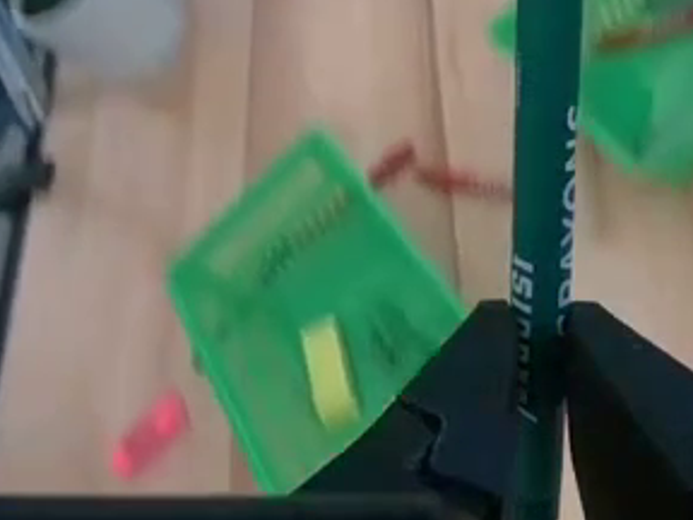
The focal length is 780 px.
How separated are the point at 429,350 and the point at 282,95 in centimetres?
20.9

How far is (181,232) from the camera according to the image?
51.1 cm

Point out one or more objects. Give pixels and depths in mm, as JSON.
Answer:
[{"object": "dark green crayon", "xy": [545, 169], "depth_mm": 91}, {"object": "yellow eraser", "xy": [328, 364], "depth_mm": 402}]

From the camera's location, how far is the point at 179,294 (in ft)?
1.340

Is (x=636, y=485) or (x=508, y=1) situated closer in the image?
(x=636, y=485)

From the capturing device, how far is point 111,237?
21.52 inches

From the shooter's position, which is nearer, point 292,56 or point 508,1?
point 508,1

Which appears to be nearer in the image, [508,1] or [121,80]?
[508,1]

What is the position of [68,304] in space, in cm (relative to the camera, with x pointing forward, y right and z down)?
(54.7, -17.8, 2.8)

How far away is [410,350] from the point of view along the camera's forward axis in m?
0.386

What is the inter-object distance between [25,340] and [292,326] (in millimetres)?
221

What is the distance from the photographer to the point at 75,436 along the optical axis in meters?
0.499

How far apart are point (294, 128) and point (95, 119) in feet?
0.645

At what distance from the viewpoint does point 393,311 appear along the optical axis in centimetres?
39.9

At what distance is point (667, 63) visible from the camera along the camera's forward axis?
35.7cm

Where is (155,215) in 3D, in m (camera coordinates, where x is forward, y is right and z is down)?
(0.531, -0.121, -0.030)

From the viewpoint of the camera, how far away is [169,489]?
445 millimetres

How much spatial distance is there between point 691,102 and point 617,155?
0.074 meters
